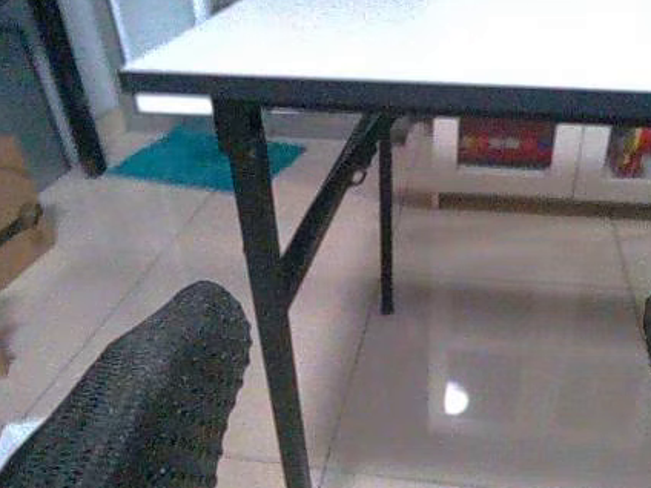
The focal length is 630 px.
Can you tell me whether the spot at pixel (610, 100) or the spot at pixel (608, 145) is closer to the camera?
the spot at pixel (610, 100)
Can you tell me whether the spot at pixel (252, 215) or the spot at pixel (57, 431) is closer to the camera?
the spot at pixel (57, 431)
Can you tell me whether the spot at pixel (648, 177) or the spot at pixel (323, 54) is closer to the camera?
the spot at pixel (323, 54)
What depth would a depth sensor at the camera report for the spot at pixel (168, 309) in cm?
9.2 cm
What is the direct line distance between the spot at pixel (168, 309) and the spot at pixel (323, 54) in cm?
42.0 cm
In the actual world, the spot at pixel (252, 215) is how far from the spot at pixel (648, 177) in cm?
118.2 cm
